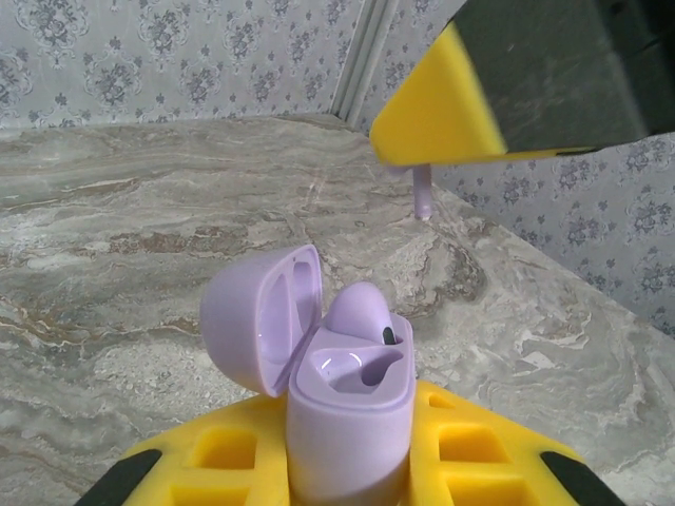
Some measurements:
the surface at (142,309) camera distance = 295 millimetres
farther from lens, the open case located at (348,422) or the surface at (481,401) = The surface at (481,401)
the surface at (77,401) depth from viewpoint = 232 millimetres
